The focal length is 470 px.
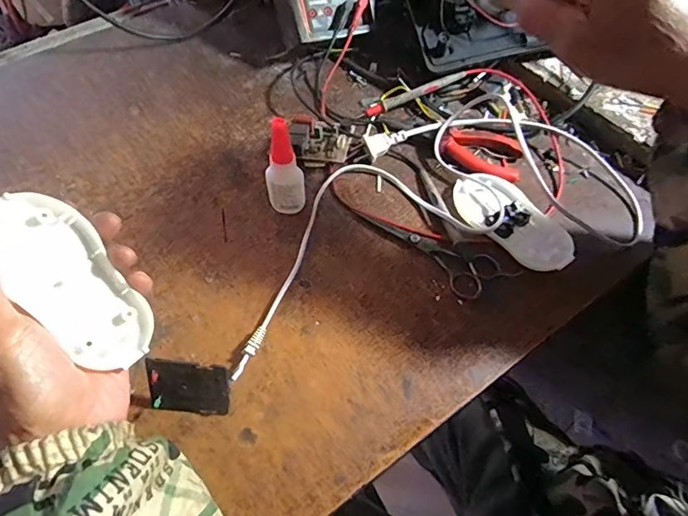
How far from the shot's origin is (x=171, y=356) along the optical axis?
363mm

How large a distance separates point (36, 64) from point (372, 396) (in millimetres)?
550

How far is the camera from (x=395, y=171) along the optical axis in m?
0.476

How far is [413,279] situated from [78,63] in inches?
18.74

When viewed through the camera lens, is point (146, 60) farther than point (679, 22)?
Yes

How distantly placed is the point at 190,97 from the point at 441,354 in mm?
387

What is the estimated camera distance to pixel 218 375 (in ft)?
1.058

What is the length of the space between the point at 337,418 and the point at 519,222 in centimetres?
24.0

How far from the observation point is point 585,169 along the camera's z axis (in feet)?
1.578

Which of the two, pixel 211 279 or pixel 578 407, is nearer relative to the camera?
pixel 211 279

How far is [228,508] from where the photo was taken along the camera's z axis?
0.310 metres

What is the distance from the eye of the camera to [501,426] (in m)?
0.641

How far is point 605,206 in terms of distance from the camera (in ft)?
1.514

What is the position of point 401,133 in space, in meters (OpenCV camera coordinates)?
(0.058, -0.126, 0.472)

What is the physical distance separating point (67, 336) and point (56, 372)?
0.132 ft

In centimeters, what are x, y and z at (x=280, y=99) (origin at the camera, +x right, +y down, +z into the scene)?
(-7.0, -17.6, 52.2)

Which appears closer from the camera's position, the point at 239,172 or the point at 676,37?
the point at 676,37

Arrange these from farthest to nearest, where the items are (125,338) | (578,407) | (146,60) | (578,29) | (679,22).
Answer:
(578,407) > (146,60) > (125,338) > (578,29) > (679,22)

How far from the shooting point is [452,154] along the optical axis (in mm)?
470

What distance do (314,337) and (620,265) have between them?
0.895ft

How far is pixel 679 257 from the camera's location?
0.318 meters

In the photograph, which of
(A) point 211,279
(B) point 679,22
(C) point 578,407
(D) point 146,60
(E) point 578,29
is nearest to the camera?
(B) point 679,22

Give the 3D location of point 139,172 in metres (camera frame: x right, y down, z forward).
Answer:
(-0.201, -0.085, 0.463)
